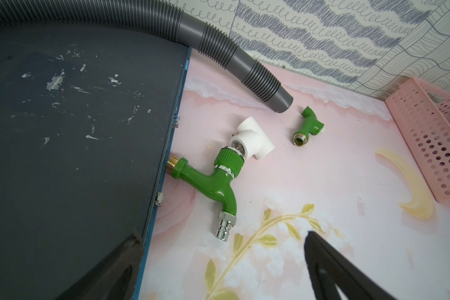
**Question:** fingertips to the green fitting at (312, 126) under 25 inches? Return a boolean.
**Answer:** True

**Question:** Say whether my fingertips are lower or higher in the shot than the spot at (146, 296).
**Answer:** The fingertips are higher in the shot.

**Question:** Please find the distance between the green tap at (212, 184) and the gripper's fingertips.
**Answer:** The separation between the fingertips and the green tap at (212, 184) measures 0.122 meters.

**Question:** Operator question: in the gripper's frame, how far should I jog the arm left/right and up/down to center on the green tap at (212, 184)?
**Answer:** The sideways and vertical offset from the gripper's axis to the green tap at (212, 184) is 0.015 meters to the left and 0.051 meters down.

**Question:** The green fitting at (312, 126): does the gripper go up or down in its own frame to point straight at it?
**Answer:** For pointing at the green fitting at (312, 126), the required vertical shift in the end effector's frame is down.

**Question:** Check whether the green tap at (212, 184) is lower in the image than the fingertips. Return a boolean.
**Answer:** False.

